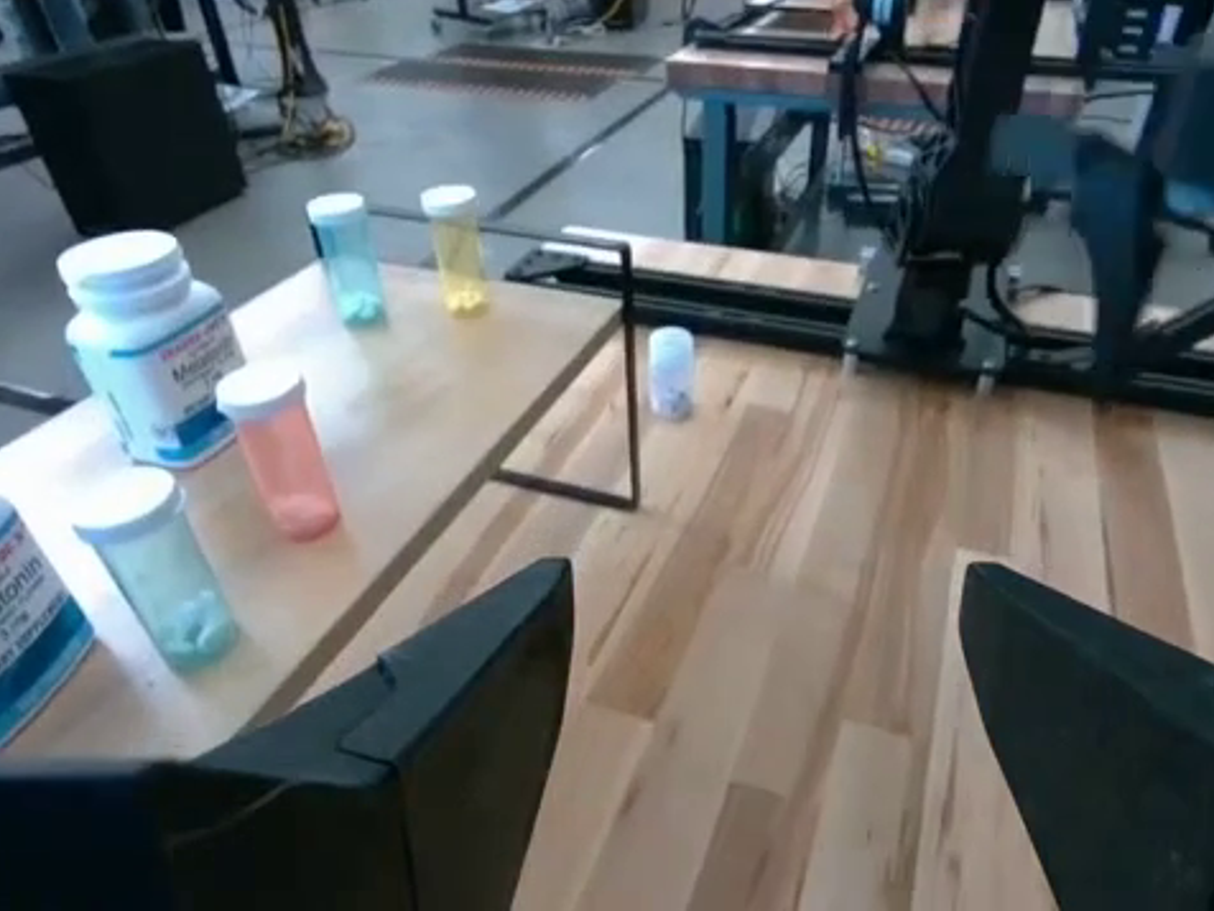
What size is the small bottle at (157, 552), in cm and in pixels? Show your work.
True span: about 6.3 cm
Opposite edges: (107, 480), (226, 651)
Apparent span = sqrt((226 - 107)^2 + (651 - 480)^2) = 208 px
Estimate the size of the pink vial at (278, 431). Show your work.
True span: about 6.5 cm
Opposite edges: (247, 365), (325, 531)
Apparent span = sqrt((325 - 247)^2 + (531 - 365)^2) = 183 px
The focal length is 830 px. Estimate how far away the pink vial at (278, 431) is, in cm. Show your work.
Depth = focal length * true span / apparent span = 830 * 6.5 / 183 = 29.5 cm
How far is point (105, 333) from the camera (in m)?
0.299
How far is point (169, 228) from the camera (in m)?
2.950
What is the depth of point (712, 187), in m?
1.711
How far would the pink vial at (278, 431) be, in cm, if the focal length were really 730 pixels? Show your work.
Depth = focal length * true span / apparent span = 730 * 6.5 / 183 = 25.9 cm
